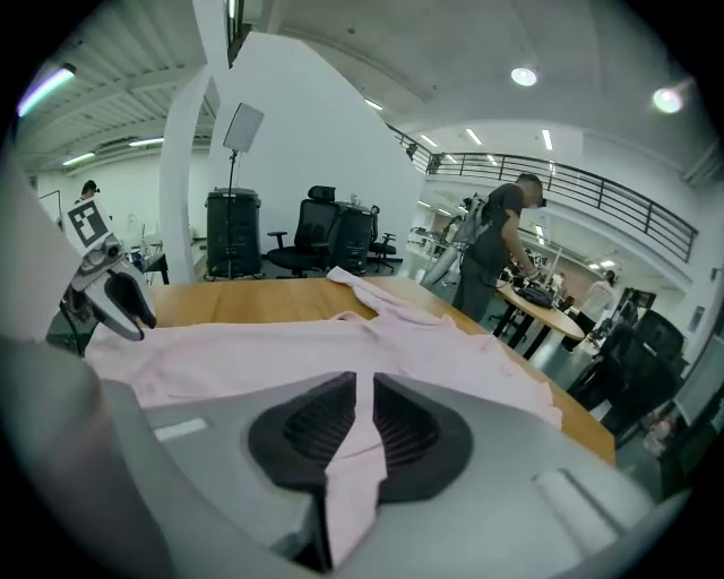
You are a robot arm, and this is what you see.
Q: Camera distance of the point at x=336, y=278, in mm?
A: 591
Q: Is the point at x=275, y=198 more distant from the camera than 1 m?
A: yes
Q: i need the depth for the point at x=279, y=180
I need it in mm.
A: 2060
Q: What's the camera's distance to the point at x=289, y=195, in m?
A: 2.226
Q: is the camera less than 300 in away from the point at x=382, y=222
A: yes
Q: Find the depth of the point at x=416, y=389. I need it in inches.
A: 3.0
